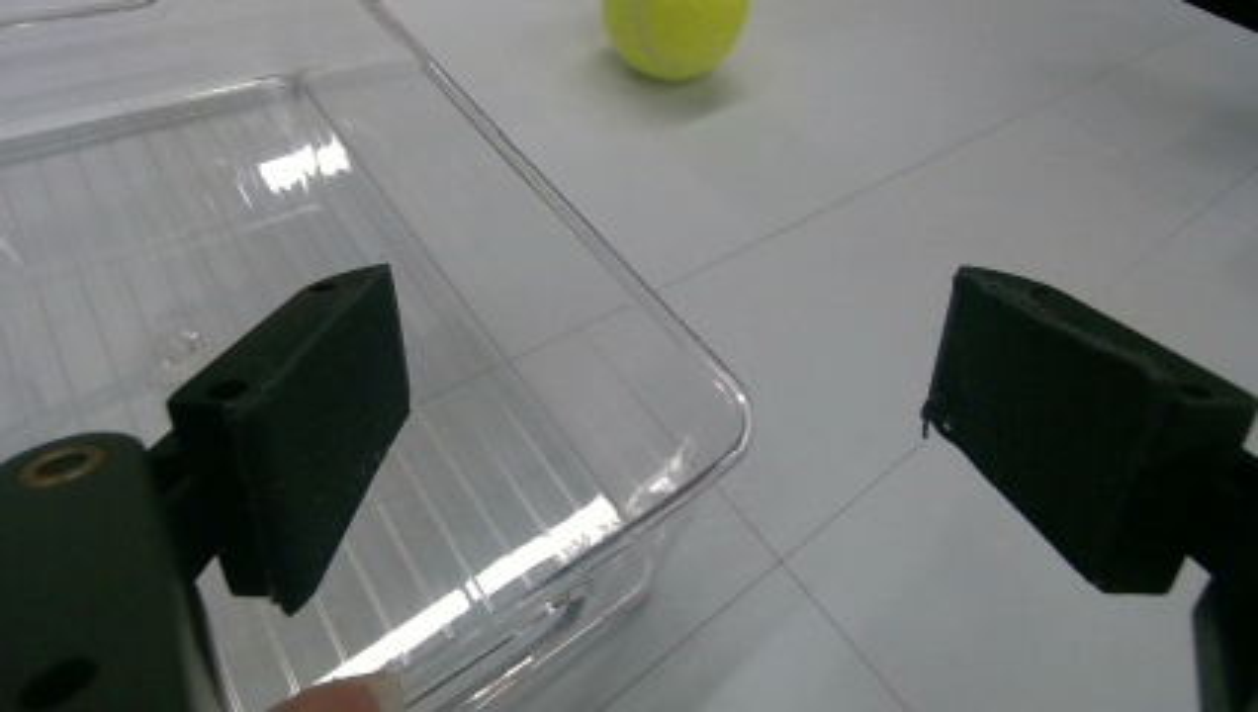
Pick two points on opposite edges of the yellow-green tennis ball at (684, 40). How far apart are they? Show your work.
Physical size ≈ 5.3 cm
Edges: (612, 40), (734, 40)
Apparent size = 734 - 612 = 122 px
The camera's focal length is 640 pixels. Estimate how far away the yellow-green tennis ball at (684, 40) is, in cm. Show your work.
Distance = focal length · physical size / apparent size = 640 · 5.3 / 122 = 27.8 cm
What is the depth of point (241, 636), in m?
0.135
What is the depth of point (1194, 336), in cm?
24.5
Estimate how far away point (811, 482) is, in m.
0.180
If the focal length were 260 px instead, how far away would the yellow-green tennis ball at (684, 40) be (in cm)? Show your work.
Distance = focal length · physical size / apparent size = 260 · 5.3 / 122 = 11.3 cm
